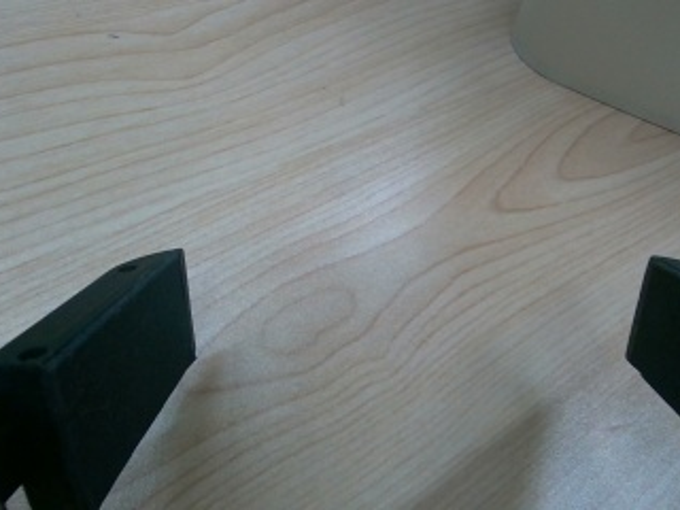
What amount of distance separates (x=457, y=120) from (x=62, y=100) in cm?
12.6

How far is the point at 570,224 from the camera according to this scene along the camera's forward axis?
136 mm

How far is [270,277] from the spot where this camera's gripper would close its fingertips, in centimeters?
3.5

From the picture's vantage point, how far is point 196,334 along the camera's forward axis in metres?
0.110

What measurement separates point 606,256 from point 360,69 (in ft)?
0.342

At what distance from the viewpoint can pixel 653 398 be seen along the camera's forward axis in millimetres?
108

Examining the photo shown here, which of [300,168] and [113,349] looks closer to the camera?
[113,349]

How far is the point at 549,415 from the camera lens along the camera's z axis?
0.105m

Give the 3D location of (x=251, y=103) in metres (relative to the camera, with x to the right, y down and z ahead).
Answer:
(-0.029, -0.050, 0.153)

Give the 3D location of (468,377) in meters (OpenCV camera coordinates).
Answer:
(0.031, 0.029, 0.109)

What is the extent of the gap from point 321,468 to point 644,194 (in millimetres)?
132

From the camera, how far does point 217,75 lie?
6.23 inches

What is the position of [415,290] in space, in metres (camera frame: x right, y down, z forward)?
(0.020, 0.009, 0.120)

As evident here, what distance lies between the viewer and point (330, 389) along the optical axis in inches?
4.14

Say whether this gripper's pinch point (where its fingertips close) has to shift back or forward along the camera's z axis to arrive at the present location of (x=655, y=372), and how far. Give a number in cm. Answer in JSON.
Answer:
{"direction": "back", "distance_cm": 3.0}

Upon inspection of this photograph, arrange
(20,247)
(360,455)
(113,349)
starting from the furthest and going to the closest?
(20,247), (360,455), (113,349)

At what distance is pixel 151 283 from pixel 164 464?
0.043 metres

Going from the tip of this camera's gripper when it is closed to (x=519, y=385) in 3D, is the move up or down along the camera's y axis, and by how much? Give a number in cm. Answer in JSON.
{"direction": "down", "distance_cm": 2.4}

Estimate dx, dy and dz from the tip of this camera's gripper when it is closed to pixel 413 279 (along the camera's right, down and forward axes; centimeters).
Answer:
(0.3, -0.1, 0.9)

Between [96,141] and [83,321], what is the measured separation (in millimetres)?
94

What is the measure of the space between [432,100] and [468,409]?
0.346 ft

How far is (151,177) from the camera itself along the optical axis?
0.438 ft

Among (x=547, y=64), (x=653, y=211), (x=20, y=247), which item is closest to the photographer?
(x=20, y=247)

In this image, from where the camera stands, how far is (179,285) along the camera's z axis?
8.5 cm

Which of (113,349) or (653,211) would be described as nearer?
(113,349)

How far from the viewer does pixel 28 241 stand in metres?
0.120
